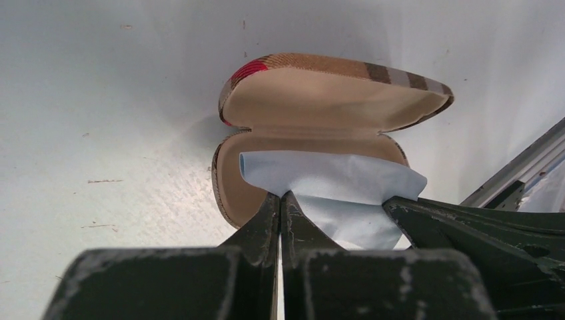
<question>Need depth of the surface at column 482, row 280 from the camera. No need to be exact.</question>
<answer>17 cm</answer>
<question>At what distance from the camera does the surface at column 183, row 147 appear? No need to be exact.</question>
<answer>17 cm</answer>
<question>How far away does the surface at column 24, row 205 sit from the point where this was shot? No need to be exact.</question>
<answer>14 cm</answer>
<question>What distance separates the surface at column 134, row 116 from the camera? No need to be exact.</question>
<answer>15 cm</answer>
